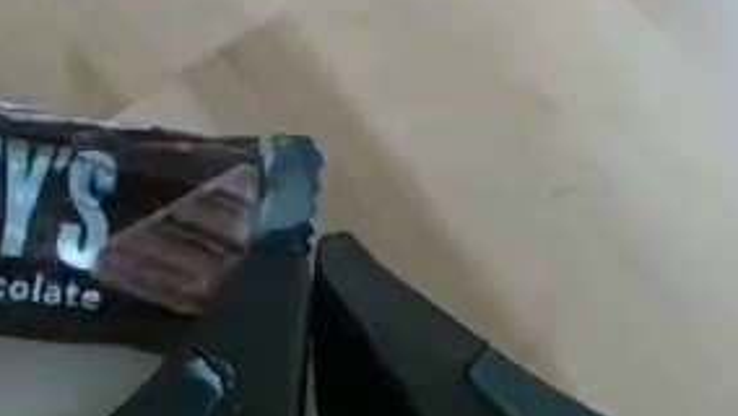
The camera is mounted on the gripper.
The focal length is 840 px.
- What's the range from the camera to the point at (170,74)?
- 11.4 cm.
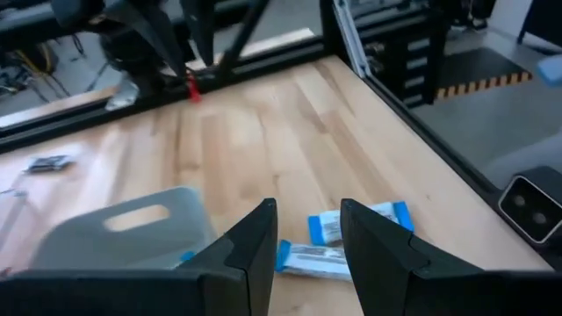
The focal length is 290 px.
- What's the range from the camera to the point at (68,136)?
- 52.3 cm.
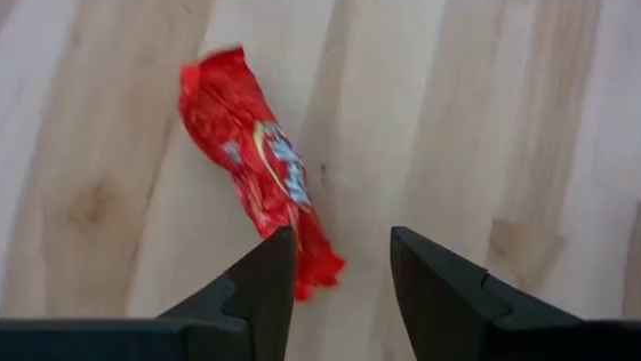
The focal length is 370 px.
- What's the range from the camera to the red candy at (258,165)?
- 12.3 cm.
